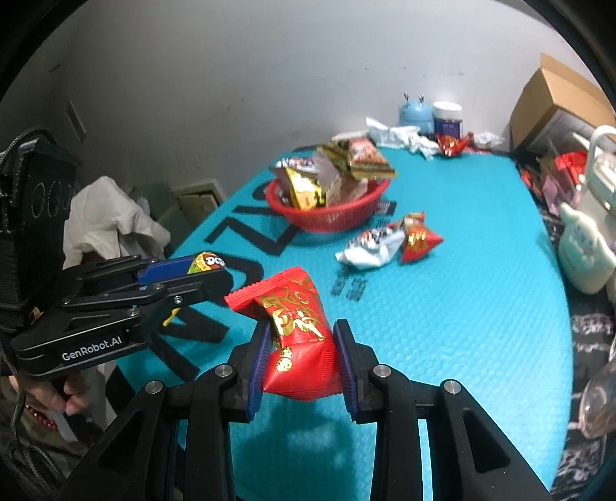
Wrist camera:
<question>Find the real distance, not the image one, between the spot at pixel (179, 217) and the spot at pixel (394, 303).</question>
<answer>115.1 centimeters</answer>
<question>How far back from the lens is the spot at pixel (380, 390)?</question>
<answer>7.0 centimeters</answer>
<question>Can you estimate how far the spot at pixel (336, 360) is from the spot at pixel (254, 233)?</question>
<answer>29.8 centimeters</answer>
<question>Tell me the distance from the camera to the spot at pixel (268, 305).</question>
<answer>10.9 centimeters</answer>
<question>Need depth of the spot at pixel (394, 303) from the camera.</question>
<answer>22.0 centimeters</answer>
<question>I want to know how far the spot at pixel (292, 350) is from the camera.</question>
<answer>9.4 centimeters</answer>
